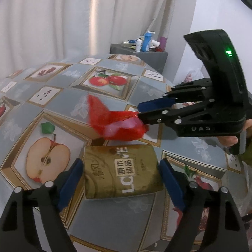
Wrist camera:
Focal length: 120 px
The distance between the camera and the gold packet near (119, 170) comes out to 10.0 centimeters.
The spot at pixel (61, 128) has a depth from the camera of 15.6 centimeters.
The distance from the camera to the spot at pixel (61, 148) is 13.6 centimeters.
The distance separating the gold packet near (119, 170) and the spot at pixel (118, 198) is roughly 3.7 centimeters.
The spot at pixel (159, 102) has a depth from the camera of 17.6 centimeters.
The camera sees the spot at pixel (54, 123) at a depth of 16.0 centimeters.
